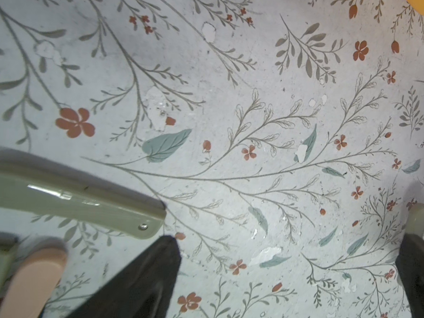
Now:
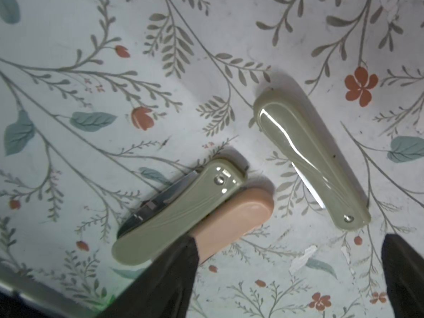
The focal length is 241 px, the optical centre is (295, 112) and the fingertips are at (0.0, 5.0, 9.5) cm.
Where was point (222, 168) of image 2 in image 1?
out of view
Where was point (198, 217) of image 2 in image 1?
out of view
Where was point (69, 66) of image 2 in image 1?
out of view
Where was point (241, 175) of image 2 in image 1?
[4, 250]
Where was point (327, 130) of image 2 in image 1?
[73, 169]
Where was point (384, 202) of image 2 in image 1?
[176, 195]
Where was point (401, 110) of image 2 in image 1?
[130, 122]
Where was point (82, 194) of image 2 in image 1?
out of view
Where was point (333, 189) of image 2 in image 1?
[111, 212]
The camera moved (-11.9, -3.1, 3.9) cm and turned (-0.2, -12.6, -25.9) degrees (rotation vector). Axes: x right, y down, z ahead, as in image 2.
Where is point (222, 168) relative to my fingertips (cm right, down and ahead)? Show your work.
Match in image 1: out of view, so can't triangulate
Depth by eye ≈ 13.1 cm
Right of the camera ≈ -4.0 cm
Down from the camera ≈ 2.8 cm
From the fingertips = (right, down, depth) − fingertips = (-4.0, 2.8, 13.1) − (0.0, 5.0, 9.5) = (-4.0, -2.2, 3.6) cm
If I closed now, would that point be between the fingertips? no
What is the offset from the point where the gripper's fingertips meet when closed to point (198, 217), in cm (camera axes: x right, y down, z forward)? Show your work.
Match in image 1: out of view, so can't triangulate
Depth by eye ≈ 14.1 cm
Right of the camera ≈ -5.7 cm
Down from the camera ≈ 5.7 cm
From the fingertips = (right, down, depth) − fingertips = (-5.7, 5.7, 14.1) − (0.0, 5.0, 9.5) = (-5.7, 0.7, 4.6) cm
If I closed now, would that point be between the fingertips? no
